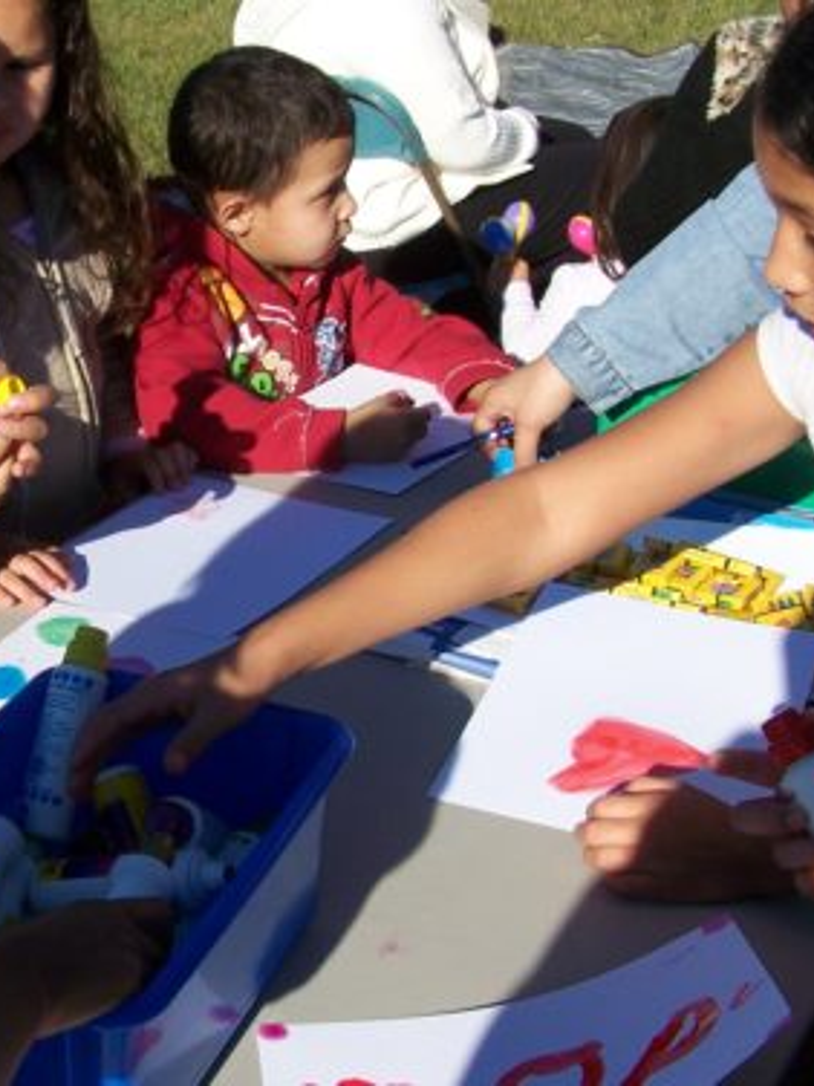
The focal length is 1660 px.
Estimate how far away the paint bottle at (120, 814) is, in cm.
113.0
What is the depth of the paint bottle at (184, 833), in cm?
112.2
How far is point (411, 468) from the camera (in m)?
2.076
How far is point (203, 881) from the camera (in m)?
1.012
